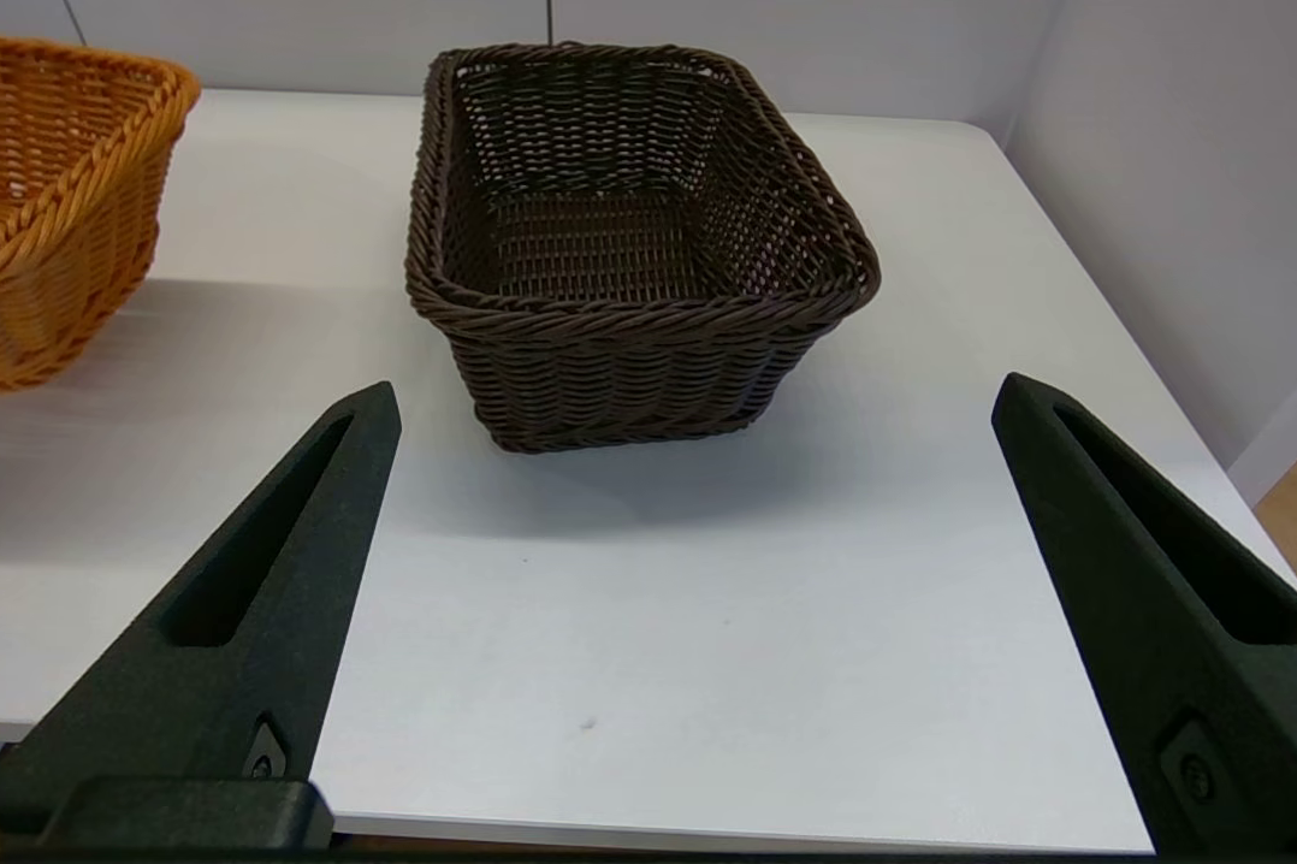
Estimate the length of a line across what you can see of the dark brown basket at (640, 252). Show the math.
True size ≈ 19.9 cm
Edge pixels: (409, 250), (868, 242)
Apparent size = √((868 − 409)² + (250 − 242)²) = 459 px
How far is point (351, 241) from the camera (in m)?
0.518
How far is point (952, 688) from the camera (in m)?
0.285
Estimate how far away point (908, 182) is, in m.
0.600
